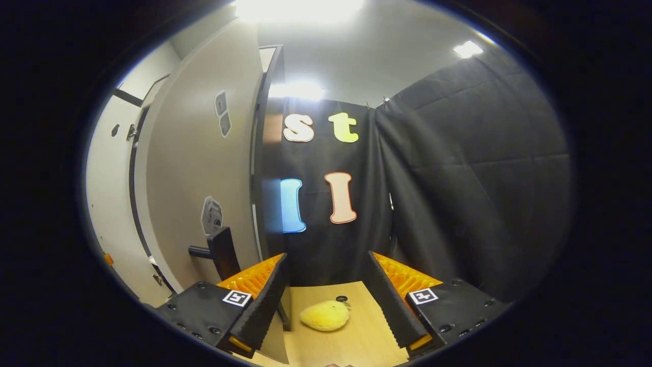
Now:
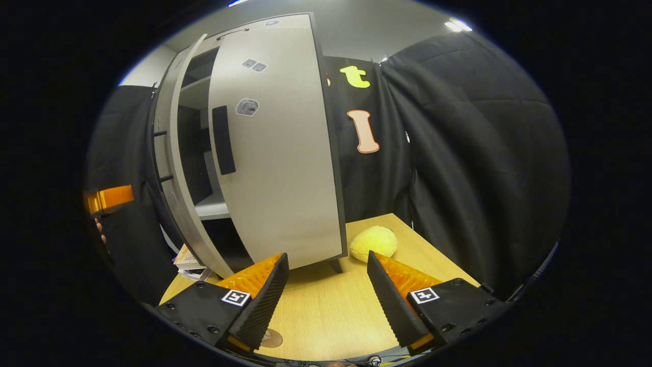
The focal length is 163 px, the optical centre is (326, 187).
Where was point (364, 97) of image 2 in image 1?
[348, 155]
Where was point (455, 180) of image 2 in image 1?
[434, 257]
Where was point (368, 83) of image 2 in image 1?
[356, 136]
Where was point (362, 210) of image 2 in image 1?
[330, 276]
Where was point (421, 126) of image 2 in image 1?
[407, 194]
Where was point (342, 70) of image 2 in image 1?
[331, 118]
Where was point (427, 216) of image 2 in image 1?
hidden
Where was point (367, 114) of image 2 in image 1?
[348, 177]
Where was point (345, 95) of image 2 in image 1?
[328, 152]
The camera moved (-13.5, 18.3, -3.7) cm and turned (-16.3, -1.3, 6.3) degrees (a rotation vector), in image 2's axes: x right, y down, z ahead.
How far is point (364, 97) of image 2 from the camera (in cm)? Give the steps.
In image 1: (348, 155)
Lens distortion: too large to triangulate
Depth by eye ≈ 93.6 cm
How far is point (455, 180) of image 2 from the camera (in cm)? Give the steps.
In image 1: (434, 257)
Lens distortion: too large to triangulate
Depth by eye ≈ 65.7 cm
